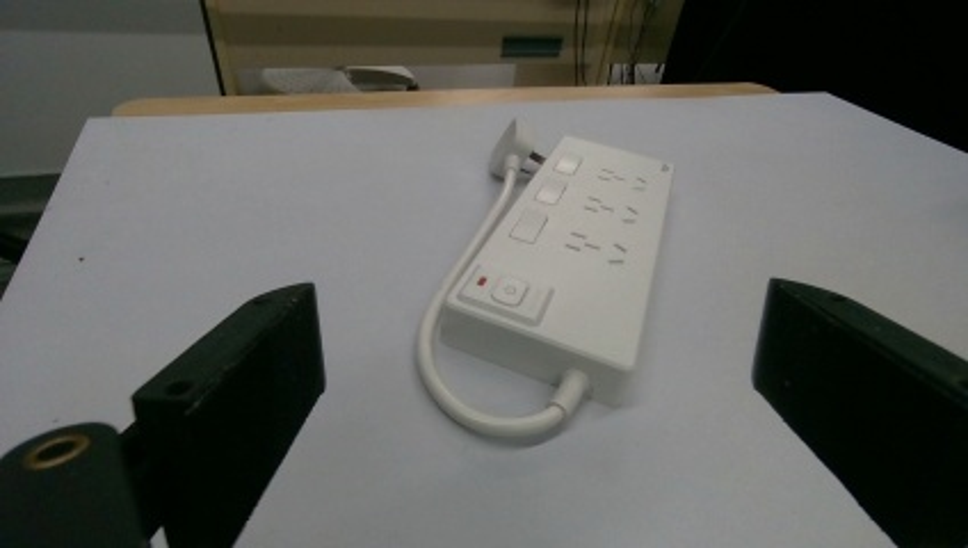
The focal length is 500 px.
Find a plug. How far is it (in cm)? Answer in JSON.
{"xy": [514, 144], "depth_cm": 34.1}
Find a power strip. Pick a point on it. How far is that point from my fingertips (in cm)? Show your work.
Where the fingertips would meet: pixel (526, 307), depth ≈ 11.4 cm
Power strip: pixel (546, 302), depth ≈ 22.4 cm
Forward = object depth − fingertip depth = 22.4 − 11.4 = 11.0 cm
Right of the fingertips ≈ 1.8 cm
Down from the fingertips ≈ 0.5 cm
Distance = √(forward² + right² + down²) = √(11.0² + 1.8² + 0.5²) = 11.2 cm
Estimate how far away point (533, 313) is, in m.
0.215
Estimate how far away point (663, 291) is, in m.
0.281
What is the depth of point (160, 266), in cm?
25.2
